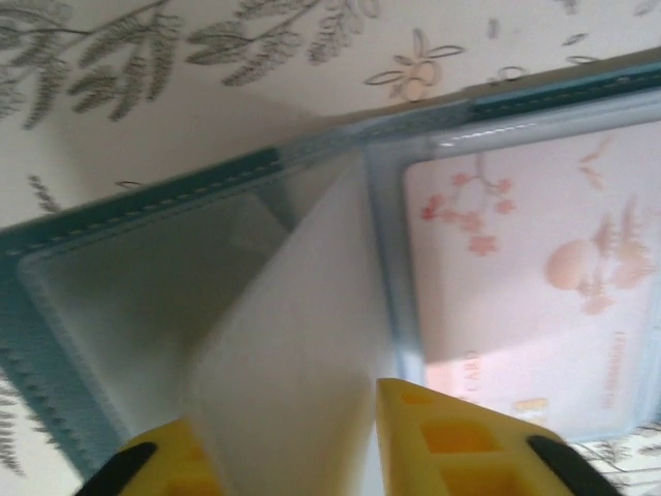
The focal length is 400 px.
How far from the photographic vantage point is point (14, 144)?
8.7cm

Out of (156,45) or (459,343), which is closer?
(156,45)

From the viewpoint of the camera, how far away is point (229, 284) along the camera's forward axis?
0.098 metres

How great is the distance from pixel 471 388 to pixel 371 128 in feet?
0.234

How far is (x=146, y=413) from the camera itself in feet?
0.384

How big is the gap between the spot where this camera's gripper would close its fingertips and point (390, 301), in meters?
0.025

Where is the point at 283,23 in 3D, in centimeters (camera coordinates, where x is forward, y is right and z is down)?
(7.7, -1.0, -4.4)

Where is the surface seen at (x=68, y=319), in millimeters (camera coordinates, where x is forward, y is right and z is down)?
(104, -70, 19)

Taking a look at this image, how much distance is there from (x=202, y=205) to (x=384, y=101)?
46mm

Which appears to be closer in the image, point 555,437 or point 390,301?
point 555,437

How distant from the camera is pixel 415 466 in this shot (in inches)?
2.22

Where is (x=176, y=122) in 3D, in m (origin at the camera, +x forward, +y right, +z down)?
(0.085, -0.034, -0.027)

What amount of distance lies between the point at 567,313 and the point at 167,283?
9.8cm

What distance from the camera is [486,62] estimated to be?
8.1 centimetres

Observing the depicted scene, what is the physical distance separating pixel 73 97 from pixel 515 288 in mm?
105

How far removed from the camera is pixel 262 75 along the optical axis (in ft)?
0.268

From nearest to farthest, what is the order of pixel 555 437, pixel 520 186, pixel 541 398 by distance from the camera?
pixel 555 437, pixel 520 186, pixel 541 398

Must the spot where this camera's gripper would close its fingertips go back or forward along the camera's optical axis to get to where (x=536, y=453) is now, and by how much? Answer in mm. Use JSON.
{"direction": "back", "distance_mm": 35}

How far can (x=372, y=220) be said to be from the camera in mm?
91

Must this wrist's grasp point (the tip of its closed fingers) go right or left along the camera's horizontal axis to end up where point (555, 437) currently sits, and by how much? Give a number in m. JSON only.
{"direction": "right", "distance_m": 0.033}

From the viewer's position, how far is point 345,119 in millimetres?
86

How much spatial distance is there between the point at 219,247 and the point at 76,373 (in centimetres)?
6.0

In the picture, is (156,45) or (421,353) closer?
(156,45)

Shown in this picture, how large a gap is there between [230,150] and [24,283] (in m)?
0.064

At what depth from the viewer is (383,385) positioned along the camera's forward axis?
0.083m

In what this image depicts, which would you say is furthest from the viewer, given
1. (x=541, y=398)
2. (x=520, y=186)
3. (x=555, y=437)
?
(x=541, y=398)

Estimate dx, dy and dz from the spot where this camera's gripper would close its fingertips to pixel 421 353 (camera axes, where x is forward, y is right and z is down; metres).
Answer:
(0.009, 0.021, -0.007)
